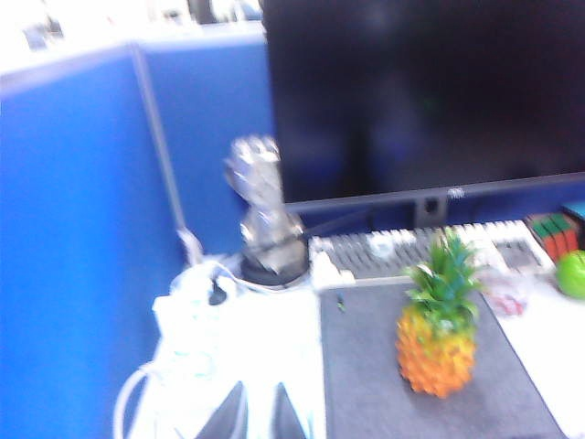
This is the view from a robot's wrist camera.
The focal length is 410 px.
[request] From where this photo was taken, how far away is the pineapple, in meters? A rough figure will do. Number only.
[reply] 0.50
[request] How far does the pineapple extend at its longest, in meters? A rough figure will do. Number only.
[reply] 0.21
